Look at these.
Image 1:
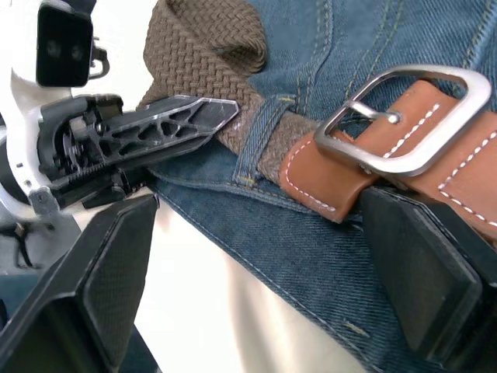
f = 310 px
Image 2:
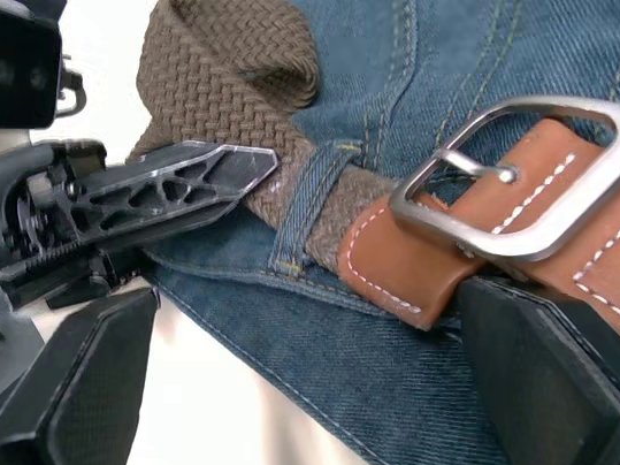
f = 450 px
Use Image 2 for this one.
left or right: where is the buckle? right
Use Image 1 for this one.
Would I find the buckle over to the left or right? right
